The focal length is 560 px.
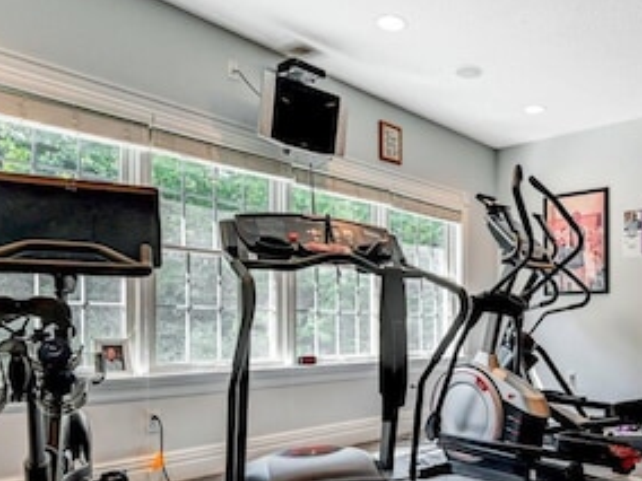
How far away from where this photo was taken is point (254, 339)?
157 inches

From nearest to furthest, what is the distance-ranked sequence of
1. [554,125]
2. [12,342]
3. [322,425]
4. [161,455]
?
[12,342] → [161,455] → [322,425] → [554,125]

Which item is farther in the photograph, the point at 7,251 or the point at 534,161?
the point at 534,161

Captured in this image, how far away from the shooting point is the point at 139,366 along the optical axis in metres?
3.50

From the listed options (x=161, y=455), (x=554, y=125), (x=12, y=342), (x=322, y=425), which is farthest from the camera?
(x=554, y=125)

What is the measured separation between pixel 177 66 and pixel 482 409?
278cm

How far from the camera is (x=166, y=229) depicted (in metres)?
3.76

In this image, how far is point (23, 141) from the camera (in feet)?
11.3

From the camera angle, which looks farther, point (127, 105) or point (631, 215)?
point (631, 215)

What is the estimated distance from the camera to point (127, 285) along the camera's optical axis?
349cm

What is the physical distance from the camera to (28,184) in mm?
1834

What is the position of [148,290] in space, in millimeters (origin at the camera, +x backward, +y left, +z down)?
(-3564, 912, 315)

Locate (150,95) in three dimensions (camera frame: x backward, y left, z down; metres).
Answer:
(-3.73, 0.89, -0.79)

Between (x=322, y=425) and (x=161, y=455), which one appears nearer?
(x=161, y=455)

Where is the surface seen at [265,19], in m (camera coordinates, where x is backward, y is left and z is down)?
(-3.84, 0.26, -1.32)

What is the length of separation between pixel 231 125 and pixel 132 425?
75.9 inches

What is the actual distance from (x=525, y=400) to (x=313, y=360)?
1.64 metres

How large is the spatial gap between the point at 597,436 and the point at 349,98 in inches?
124

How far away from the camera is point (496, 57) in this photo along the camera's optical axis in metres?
3.91

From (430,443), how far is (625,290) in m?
2.38

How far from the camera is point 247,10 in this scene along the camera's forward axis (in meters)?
3.77

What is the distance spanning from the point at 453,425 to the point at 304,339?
1308mm

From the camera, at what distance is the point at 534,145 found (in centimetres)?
558
